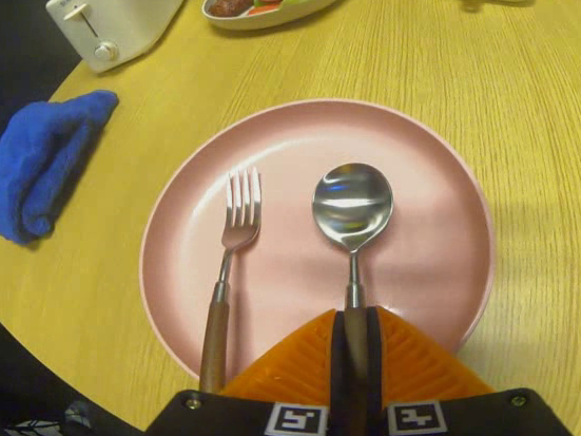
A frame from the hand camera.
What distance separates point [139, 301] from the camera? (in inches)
9 inches
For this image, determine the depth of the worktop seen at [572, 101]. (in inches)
7 inches
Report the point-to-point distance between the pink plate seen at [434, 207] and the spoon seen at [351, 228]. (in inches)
2 inches
